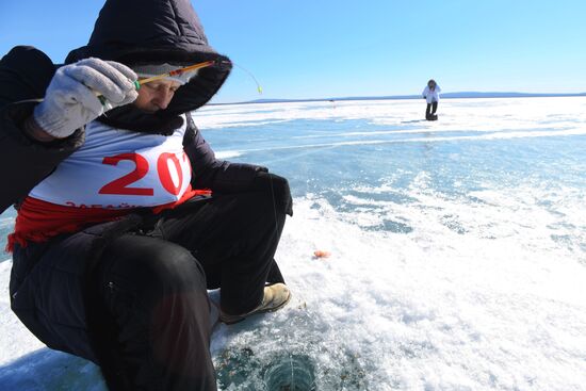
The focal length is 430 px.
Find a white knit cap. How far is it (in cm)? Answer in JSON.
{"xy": [162, 70], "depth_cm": 112.2}
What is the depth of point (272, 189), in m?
1.368
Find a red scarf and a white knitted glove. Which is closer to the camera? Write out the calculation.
Red scarf: at (68, 218), depth ≈ 104.8 cm
White knitted glove: at (84, 95), depth ≈ 78.2 cm
Depths: 78.2 < 104.8
Answer: white knitted glove
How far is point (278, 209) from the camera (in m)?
1.354
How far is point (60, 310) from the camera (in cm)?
95.4
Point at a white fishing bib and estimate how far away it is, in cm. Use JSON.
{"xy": [120, 170], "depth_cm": 108.3}
